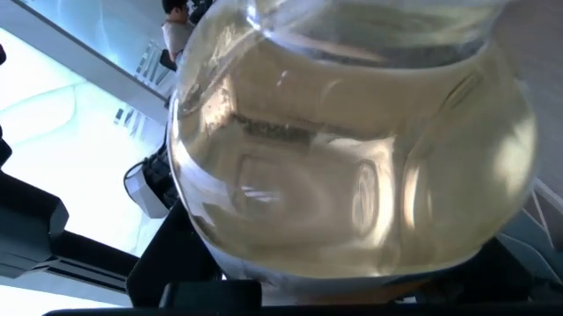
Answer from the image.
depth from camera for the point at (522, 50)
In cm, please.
Maybe 58.4 centimetres.

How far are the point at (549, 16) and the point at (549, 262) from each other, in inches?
I get 30.9 inches.

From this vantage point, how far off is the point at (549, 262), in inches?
It's about 36.0 inches away.

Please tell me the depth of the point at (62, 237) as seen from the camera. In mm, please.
I'd say 278 millimetres.

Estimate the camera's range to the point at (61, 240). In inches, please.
Approximately 10.9 inches.

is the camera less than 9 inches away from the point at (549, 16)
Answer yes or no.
no

